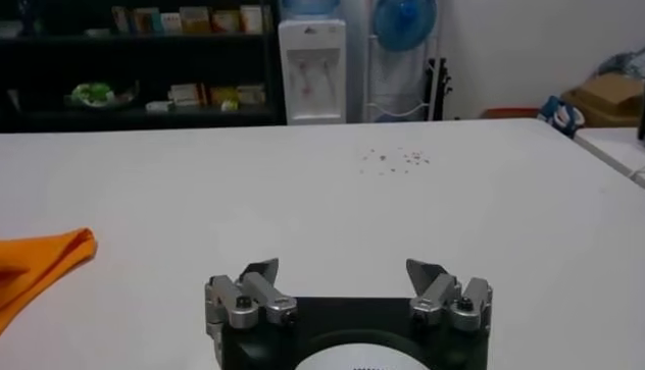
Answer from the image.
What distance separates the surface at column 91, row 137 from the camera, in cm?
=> Estimated at 68.3 cm.
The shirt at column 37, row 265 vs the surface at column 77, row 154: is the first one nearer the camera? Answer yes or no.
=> Yes
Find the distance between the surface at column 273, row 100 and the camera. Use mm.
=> The camera is 1832 mm from the surface at column 273, row 100.
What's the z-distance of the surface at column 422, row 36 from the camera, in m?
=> The surface at column 422, row 36 sits about 1.429 m away.
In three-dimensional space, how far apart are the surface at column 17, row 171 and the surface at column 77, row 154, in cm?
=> I get 8.5 cm.
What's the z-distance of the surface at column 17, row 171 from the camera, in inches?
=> It's 22.2 in away.
